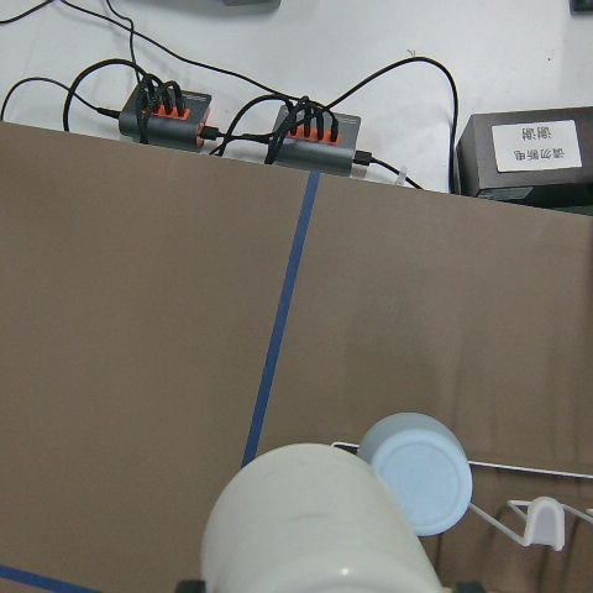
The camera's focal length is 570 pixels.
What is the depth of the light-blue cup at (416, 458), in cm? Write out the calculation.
Real size ≈ 7.1 cm
Endpoints: (386, 417), (460, 518)
Size in the image = √((460 − 386)² + (518 − 417)²) = 125 px
Depth = focal length × real size ÷ size in the image = 570 × 7.1 ÷ 125 = 32.4 cm
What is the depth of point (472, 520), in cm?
46.0
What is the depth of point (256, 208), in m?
0.53
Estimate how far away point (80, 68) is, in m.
0.70
